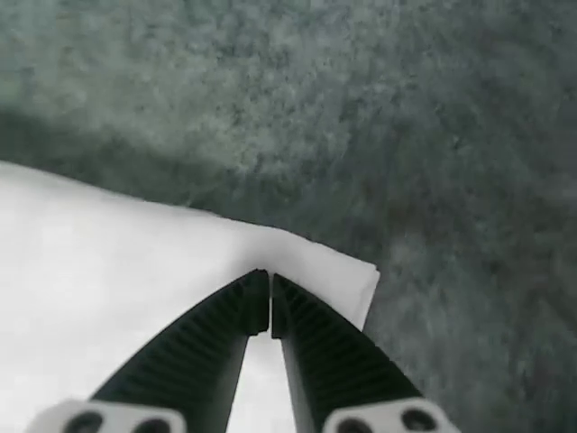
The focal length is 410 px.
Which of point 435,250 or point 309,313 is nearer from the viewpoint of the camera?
point 309,313

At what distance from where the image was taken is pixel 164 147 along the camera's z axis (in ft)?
0.446

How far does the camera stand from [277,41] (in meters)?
0.129

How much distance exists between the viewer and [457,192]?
13.9cm

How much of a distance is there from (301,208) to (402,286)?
0.046 m

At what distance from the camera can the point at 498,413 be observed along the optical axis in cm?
15.7

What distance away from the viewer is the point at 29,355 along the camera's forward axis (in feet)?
0.497

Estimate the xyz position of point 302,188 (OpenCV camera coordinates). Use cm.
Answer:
(0.2, -1.0, 13.9)

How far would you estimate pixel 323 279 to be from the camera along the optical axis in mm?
145

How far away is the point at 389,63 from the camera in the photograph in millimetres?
131

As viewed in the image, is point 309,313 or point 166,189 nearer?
point 309,313

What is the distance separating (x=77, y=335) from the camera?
15.0cm

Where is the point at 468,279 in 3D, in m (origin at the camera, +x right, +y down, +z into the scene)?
(0.061, 0.022, 0.146)

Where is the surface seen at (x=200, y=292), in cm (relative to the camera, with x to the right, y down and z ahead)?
(-3.5, 2.7, 14.6)

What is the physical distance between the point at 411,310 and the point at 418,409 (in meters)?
0.074

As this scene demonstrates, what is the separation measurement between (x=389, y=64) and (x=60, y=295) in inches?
5.46

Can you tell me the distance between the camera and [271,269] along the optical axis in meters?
0.145

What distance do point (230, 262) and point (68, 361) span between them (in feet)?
0.238

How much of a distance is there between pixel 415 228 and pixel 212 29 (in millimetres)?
94
